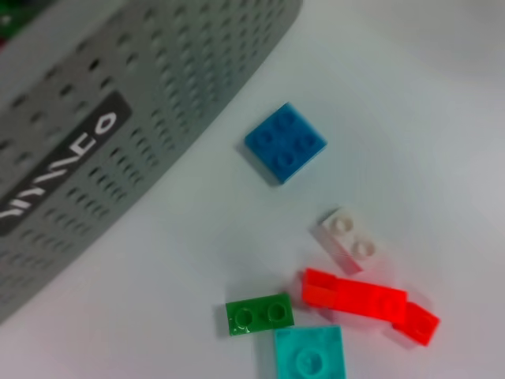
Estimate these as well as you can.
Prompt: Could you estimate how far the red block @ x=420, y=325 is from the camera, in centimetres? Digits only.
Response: 23.2

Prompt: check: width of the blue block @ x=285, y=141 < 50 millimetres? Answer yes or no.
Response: yes

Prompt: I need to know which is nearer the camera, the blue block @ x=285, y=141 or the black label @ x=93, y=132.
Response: black label

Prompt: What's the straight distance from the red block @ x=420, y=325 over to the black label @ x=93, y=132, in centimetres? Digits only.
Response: 17.5

